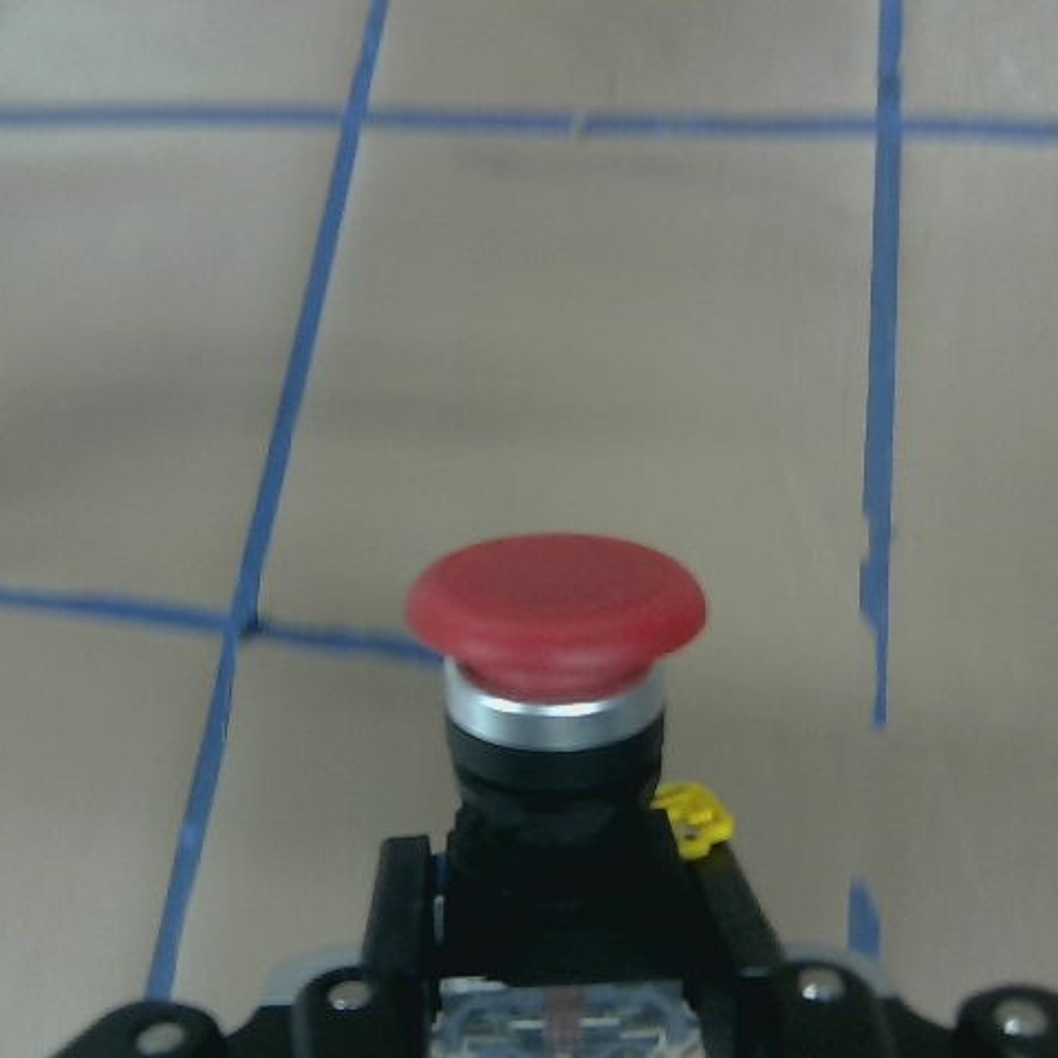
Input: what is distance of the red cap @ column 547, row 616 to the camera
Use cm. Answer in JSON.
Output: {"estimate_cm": 12.7}
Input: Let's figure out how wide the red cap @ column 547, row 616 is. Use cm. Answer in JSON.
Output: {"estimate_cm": 3.7}
